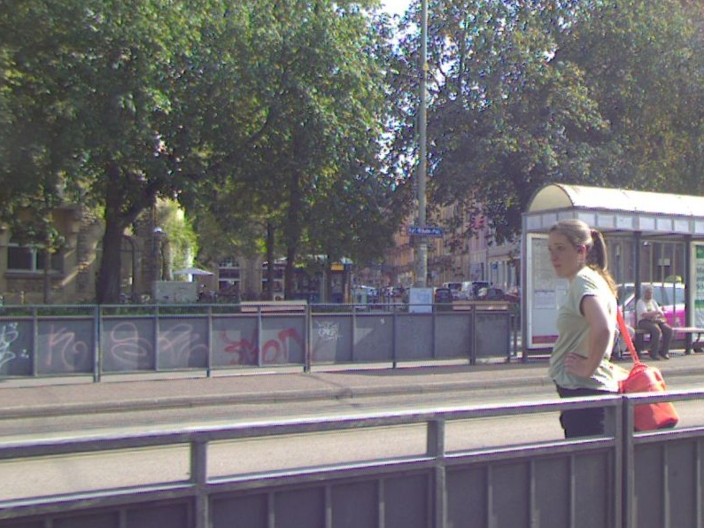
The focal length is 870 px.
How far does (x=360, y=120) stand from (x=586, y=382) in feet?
62.2

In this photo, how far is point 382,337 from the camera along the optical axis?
44.0ft

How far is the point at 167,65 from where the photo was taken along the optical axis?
21449 mm

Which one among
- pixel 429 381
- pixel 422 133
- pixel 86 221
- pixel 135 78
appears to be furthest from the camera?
pixel 86 221

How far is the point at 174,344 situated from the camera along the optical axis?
12.1 m

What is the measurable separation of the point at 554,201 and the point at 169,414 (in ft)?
25.5

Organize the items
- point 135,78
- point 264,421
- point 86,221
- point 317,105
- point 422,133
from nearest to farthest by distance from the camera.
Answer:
point 264,421
point 135,78
point 317,105
point 422,133
point 86,221

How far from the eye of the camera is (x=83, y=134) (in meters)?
20.3

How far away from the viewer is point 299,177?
83.4ft

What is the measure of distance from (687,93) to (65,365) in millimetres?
20572

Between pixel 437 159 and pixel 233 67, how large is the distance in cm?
987

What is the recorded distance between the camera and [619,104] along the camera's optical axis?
26288 millimetres

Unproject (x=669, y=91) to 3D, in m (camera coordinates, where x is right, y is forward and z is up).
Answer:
(11.19, 29.62, 5.85)

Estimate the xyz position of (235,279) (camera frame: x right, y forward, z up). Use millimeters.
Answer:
(-9334, 73246, -1249)

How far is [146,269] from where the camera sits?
41160mm

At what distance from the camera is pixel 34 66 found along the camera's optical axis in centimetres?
2230

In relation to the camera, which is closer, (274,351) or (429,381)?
(429,381)

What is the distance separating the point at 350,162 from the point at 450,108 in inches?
128

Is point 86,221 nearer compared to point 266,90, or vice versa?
point 266,90

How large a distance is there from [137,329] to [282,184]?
14385mm

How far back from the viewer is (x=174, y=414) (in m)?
9.55

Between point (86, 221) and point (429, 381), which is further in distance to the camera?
point (86, 221)

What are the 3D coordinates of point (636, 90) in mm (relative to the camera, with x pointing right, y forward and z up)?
(8707, 25882, 5112)
